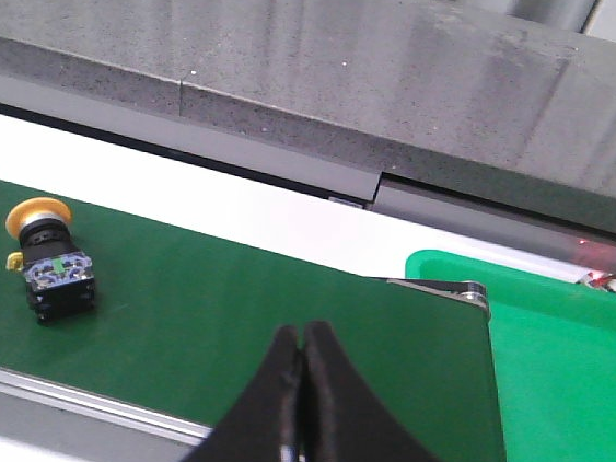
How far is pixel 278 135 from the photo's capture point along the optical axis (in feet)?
1.80

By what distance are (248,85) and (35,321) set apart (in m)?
0.33

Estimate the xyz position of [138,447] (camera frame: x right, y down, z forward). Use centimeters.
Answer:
(-9.8, 12.5, 31.5)

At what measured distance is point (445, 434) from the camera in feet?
1.03

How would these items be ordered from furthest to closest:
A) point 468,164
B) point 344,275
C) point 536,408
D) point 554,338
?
point 468,164 → point 554,338 → point 536,408 → point 344,275

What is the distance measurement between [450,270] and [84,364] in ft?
1.08

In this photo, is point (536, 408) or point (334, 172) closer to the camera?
point (536, 408)

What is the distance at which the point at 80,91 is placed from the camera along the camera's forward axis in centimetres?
55.5

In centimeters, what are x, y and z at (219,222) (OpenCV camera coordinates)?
(-8.7, -0.8, 52.7)

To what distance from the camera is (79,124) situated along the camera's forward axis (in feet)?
1.94

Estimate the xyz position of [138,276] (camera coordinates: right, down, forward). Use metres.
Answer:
(-0.113, 0.030, 0.360)

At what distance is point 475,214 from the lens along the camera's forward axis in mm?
585

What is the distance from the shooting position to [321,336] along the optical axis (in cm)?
10.3

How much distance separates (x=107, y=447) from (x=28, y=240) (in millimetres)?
131

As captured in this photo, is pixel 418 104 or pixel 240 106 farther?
pixel 418 104

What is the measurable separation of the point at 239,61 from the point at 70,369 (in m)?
0.40

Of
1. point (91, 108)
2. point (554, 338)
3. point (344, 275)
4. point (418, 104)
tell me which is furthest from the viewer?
point (418, 104)

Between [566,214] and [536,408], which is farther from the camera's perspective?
[566,214]

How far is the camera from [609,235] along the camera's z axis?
0.58 meters

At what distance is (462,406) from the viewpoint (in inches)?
13.08

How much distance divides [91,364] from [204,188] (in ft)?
0.94

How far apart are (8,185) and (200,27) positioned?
13.45 inches

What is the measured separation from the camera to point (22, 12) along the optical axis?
0.58 metres
